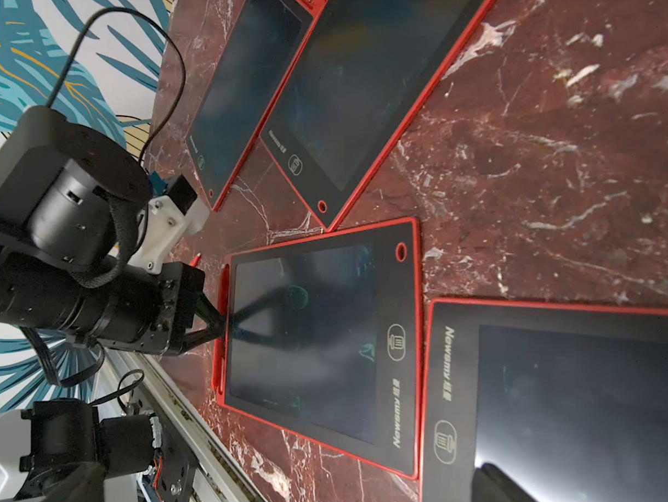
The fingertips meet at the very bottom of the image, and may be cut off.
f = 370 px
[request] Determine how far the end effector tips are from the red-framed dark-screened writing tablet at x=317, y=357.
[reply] Distance is 7.3 inches.
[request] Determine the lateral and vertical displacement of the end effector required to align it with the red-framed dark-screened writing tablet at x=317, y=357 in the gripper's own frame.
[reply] It's 0.9 inches to the right and 3.6 inches down.
